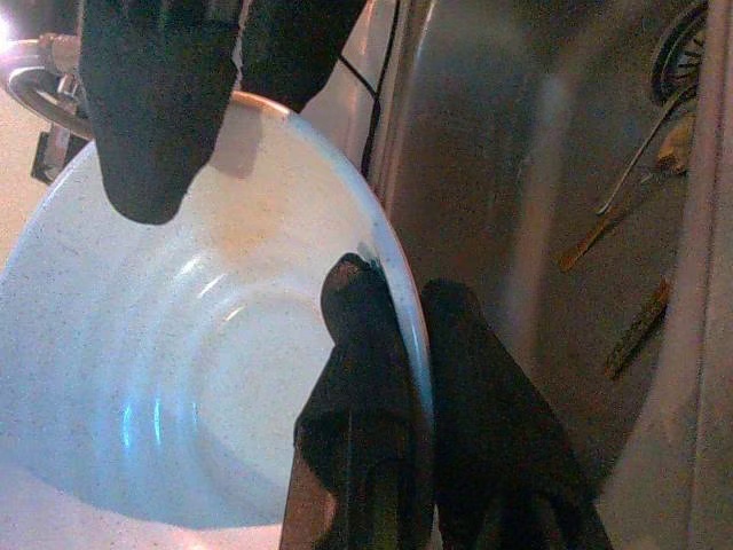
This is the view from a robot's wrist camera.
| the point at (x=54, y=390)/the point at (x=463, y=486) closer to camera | The point at (x=463, y=486). |
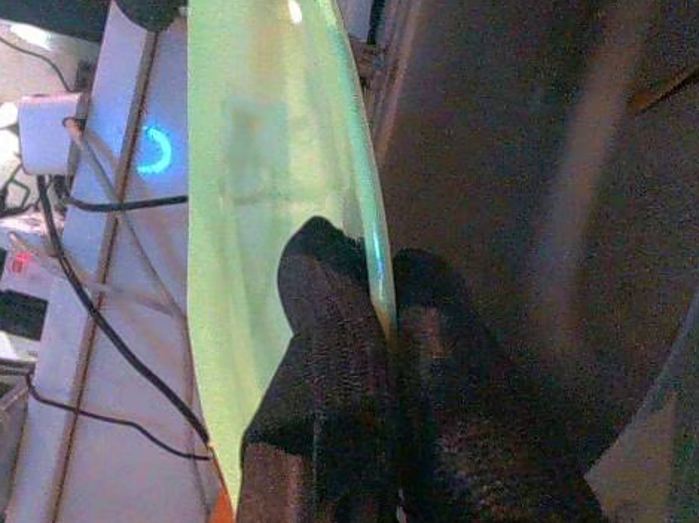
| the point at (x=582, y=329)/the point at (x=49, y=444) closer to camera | The point at (x=582, y=329). |
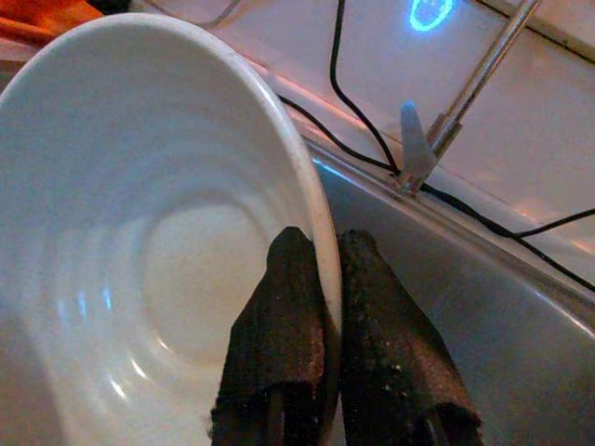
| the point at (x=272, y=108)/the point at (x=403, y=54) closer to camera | The point at (x=272, y=108). |
